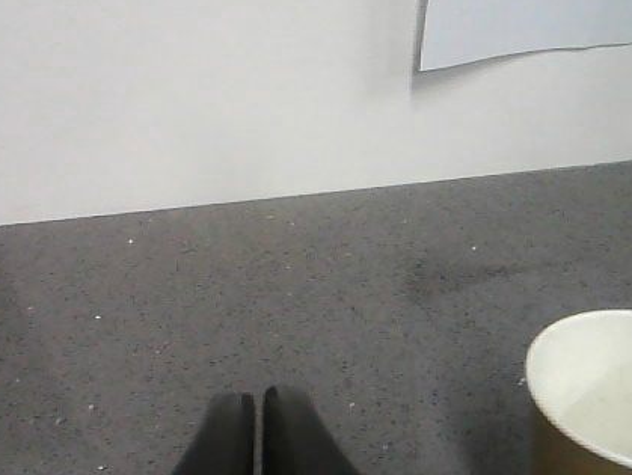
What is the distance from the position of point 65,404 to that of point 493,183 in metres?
0.427

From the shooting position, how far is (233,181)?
2.226 feet

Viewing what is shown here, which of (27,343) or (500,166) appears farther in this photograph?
(500,166)

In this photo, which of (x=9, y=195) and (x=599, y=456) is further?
(x=9, y=195)

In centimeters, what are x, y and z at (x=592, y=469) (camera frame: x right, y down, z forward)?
(9.8, 8.3, 27.6)

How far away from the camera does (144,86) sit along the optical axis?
0.619m

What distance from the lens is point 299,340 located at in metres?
0.510

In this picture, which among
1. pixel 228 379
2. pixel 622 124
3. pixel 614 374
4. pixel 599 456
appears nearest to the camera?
pixel 599 456

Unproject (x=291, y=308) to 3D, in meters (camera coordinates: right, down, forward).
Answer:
(-0.018, 0.052, 0.542)

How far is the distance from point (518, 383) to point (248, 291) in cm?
20.3

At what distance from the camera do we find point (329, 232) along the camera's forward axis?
63.1 centimetres

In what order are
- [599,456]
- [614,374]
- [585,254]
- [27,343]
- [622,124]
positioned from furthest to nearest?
[622,124] → [585,254] → [27,343] → [614,374] → [599,456]

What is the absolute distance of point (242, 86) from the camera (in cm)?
63.1

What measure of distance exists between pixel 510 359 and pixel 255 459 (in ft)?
0.984

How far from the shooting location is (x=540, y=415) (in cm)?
29.0

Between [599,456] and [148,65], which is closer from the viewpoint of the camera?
[599,456]

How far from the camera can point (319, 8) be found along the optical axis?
0.607 metres

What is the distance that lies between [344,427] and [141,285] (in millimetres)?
214

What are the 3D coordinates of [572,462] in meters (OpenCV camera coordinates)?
(0.093, 0.083, 0.283)

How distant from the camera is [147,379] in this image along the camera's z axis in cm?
47.9

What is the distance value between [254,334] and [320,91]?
0.235m

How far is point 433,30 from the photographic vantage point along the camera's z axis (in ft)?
1.998

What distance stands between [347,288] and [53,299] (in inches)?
8.86
